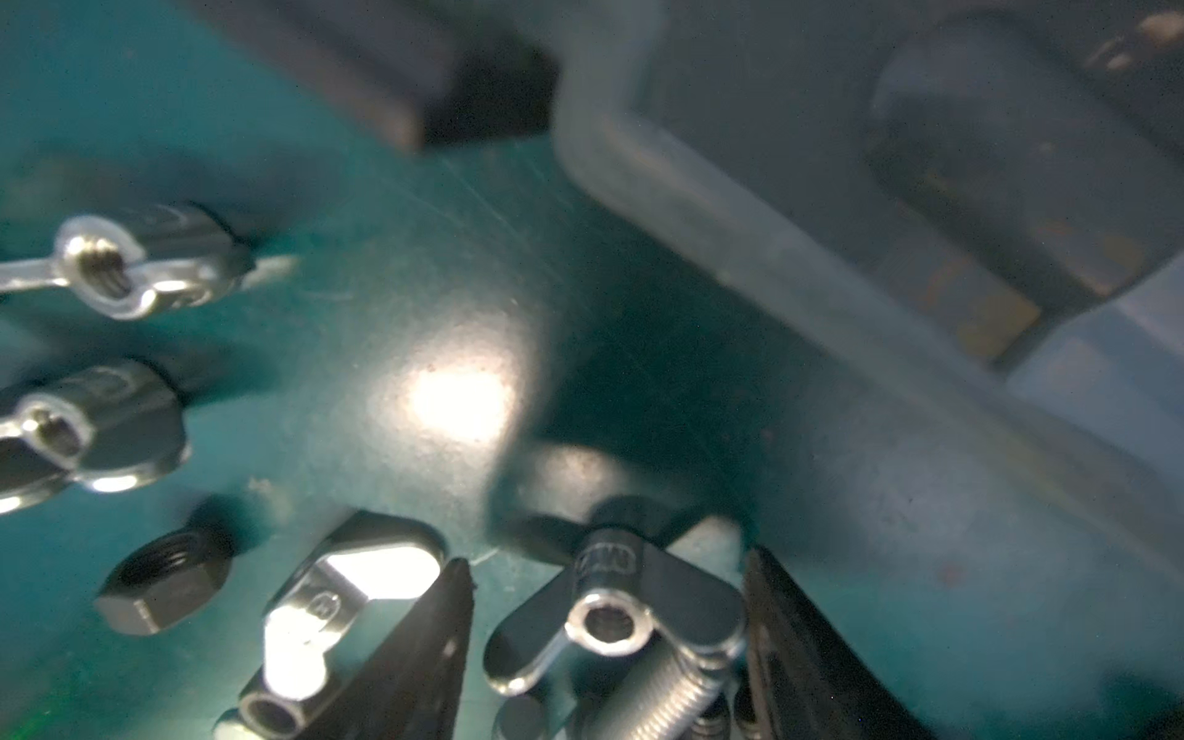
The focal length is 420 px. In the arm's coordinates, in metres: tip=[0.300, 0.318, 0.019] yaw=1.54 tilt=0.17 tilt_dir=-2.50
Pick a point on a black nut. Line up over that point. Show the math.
Black nut: at (162, 591)
Where the gripper would land: (592, 592)
Offset right in the picture ≈ -0.103 m
Offset up in the picture ≈ -0.005 m
Picture right, in the arm's axes = (cos(yaw), sin(yaw)) = (cos(1.54), sin(1.54)) = (0.031, 1.000)
Picture up, in the arm's axes = (-sin(yaw), cos(yaw)) = (-1.000, 0.031)
Move = offset right * picture right + offset up * picture up = -0.103 * (0.031, 1.000) + (-0.005) * (-1.000, 0.031) = (0.002, -0.103) m
New position = tip + move = (0.300, 0.318) + (0.002, -0.103) = (0.302, 0.215) m
Length of the move = sqrt(0.002^2 + (-0.103)^2) = 0.103 m
Lined up before moving (within 0.02 m)? 0.103 >= 0.02, so no
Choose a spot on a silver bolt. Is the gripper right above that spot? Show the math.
Silver bolt: at (661, 705)
Where the gripper would land: (592, 592)
Offset right in the picture ≈ 0.017 m
Offset up in the picture ≈ -0.020 m
Picture right, in the arm's axes = (cos(yaw), sin(yaw)) = (cos(1.54), sin(1.54)) = (0.031, 1.000)
Picture up, in the arm's axes = (-sin(yaw), cos(yaw)) = (-1.000, 0.031)
Move = offset right * picture right + offset up * picture up = 0.017 * (0.031, 1.000) + (-0.020) * (-1.000, 0.031) = (0.021, 0.016) m
New position = tip + move = (0.300, 0.318) + (0.021, 0.016) = (0.321, 0.334) m
Length of the move = sqrt(0.021^2 + 0.016^2) = 0.026 m
Lined up (within 0.02 m)? 0.026 >= 0.02, so no
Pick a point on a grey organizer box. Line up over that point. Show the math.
Grey organizer box: at (832, 270)
Where the gripper would land: (592, 592)
Offset right in the picture ≈ 0.042 m
Offset up in the picture ≈ 0.068 m
Picture right, in the arm's axes = (cos(yaw), sin(yaw)) = (cos(1.54), sin(1.54)) = (0.031, 1.000)
Picture up, in the arm's axes = (-sin(yaw), cos(yaw)) = (-1.000, 0.031)
Move = offset right * picture right + offset up * picture up = 0.042 * (0.031, 1.000) + 0.068 * (-1.000, 0.031) = (-0.067, 0.044) m
New position = tip + move = (0.300, 0.318) + (-0.067, 0.044) = (0.233, 0.362) m
Length of the move = sqrt((-0.067)^2 + 0.044^2) = 0.080 m
Lined up before moving (within 0.02 m)? 0.080 >= 0.02, so no
